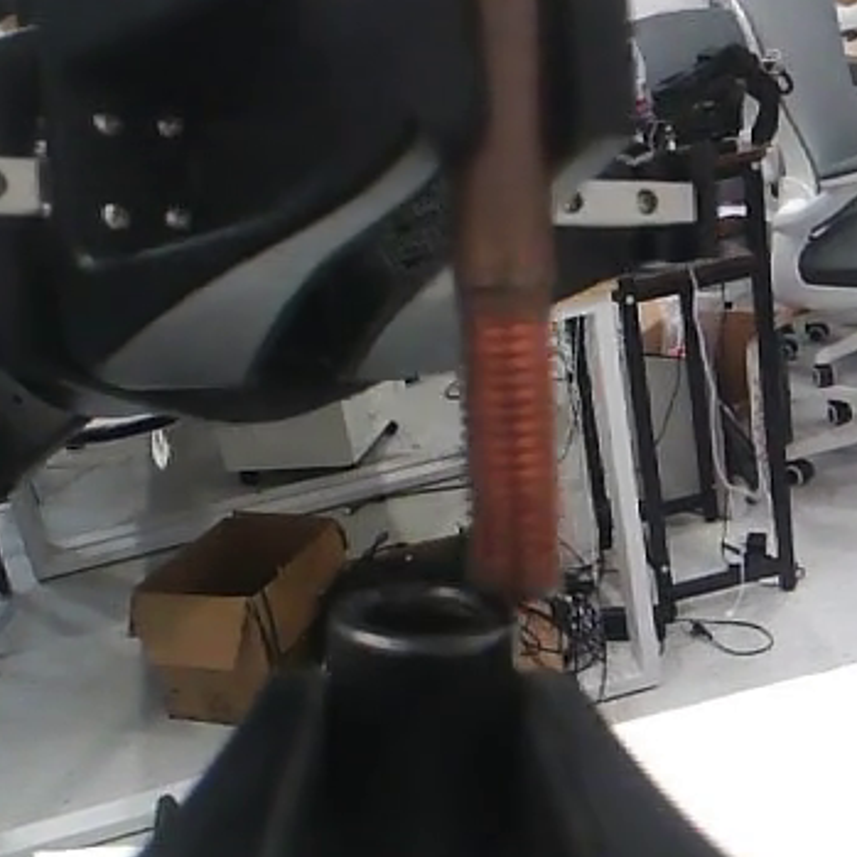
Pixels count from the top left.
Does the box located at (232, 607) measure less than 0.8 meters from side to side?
yes

